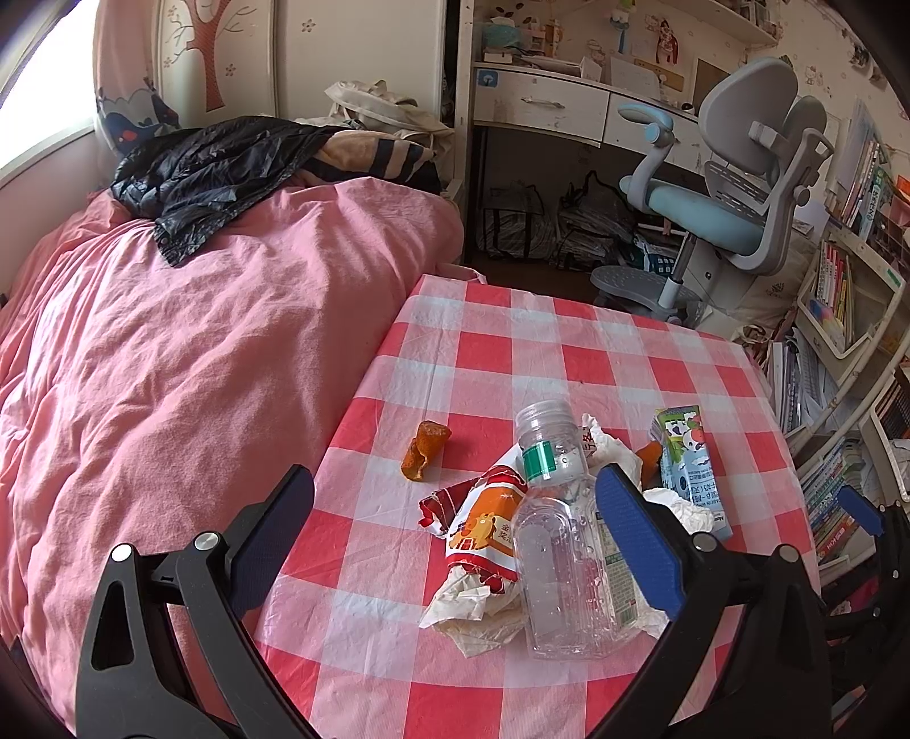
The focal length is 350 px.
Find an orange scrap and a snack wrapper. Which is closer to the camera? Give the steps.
Orange scrap: pixel (424, 448), depth ≈ 24.7 cm
Snack wrapper: pixel (484, 528), depth ≈ 19.2 cm
Depths: 19.2 < 24.7
Closer: snack wrapper
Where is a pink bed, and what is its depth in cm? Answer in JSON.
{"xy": [188, 364], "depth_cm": 24.0}
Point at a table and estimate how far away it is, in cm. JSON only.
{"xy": [512, 353], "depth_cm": 35.1}
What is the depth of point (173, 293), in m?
0.297
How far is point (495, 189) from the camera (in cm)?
138.9
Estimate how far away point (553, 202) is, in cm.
137.8
